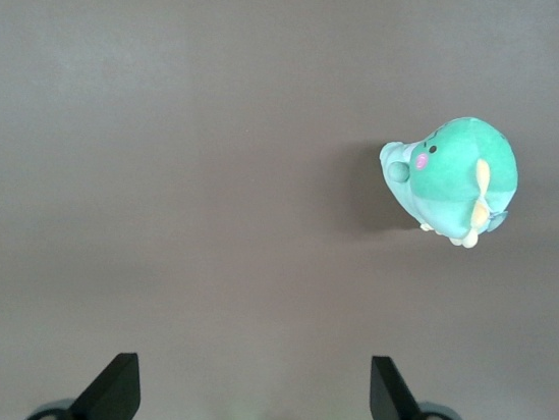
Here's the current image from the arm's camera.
Relative to the camera, is point <87, 62> nearer than point <185, 391>? Answer in JSON.
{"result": true}
What's the distance from my viewpoint to point <252, 194>? Measure in cm. Round it. Answer in JSON.
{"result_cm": 57}
In this picture, how far from the camera is point <360, 124>? Measure in cm. Round it. Answer in JSON.
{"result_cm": 54}
What distance separates point <525, 380> from the camera? Measure in cm. Round it. Answer in JSON.
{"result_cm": 63}
